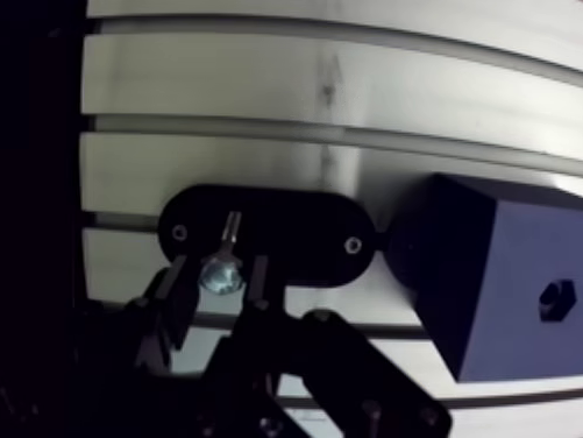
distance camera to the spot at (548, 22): 7.5in
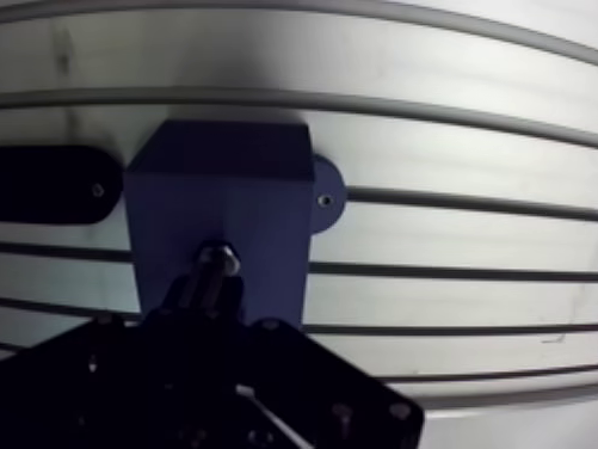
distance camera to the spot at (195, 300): 5.6in
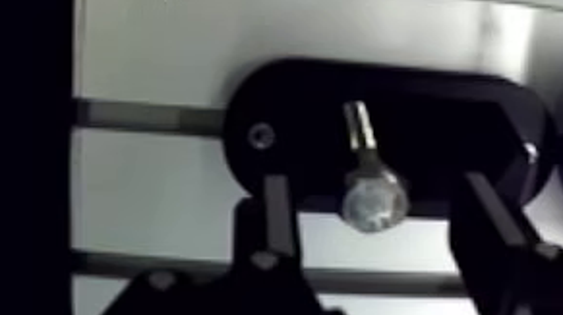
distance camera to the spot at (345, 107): 8.3in
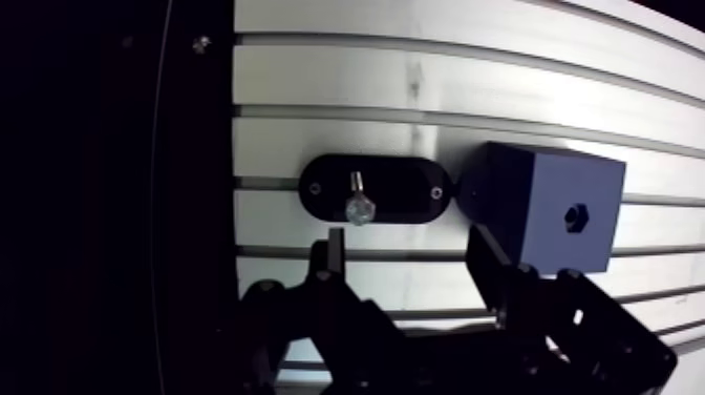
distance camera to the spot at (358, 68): 10.2in
